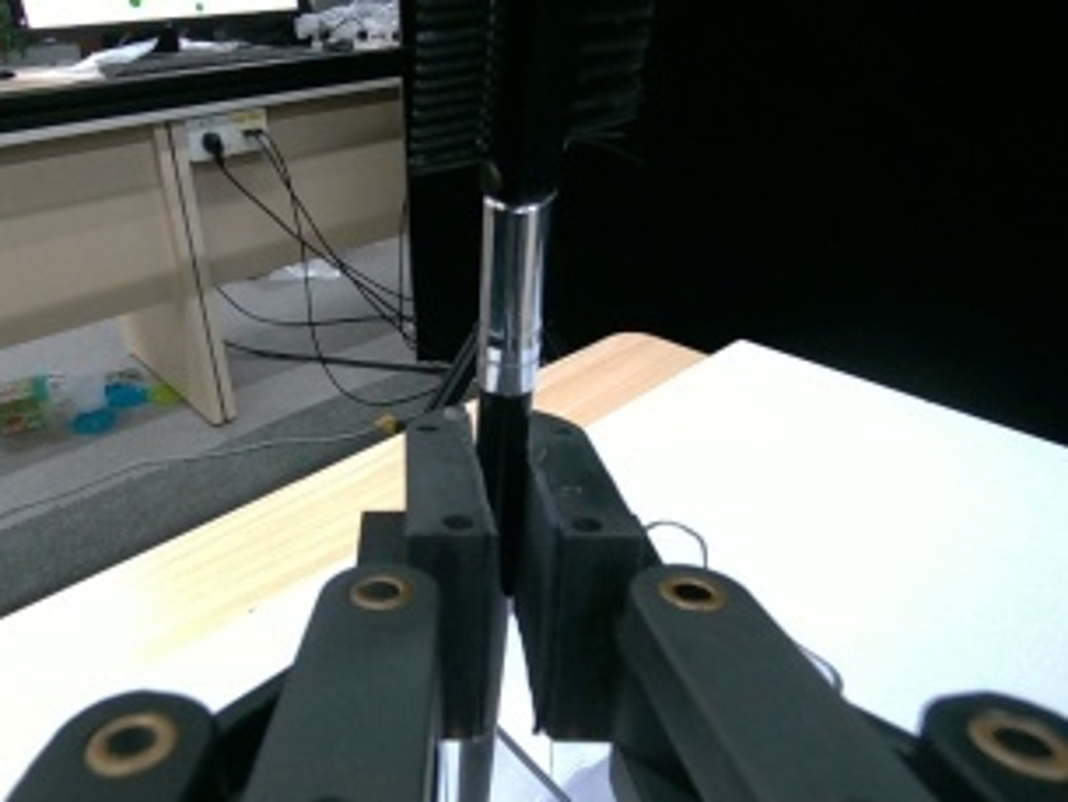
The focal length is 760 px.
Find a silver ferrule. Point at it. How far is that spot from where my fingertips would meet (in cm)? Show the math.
Where the fingertips would meet: at (491, 471), depth ≈ 11.4 cm
Silver ferrule: at (512, 264), depth ≈ 8.6 cm
Ahead = object depth − fingertip depth = 8.6 − 11.4 = -2.8 cm
Right of the fingertips ≈ 0.0 cm
Down from the fingertips ≈ -2.5 cm
Straight-line distance = √(ahead² + right² + down²) = √((-2.8)² + 0.0² + (-2.5)²) = 3.8 cm
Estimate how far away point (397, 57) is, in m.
1.25
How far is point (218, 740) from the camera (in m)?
0.06
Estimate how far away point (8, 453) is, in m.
1.82
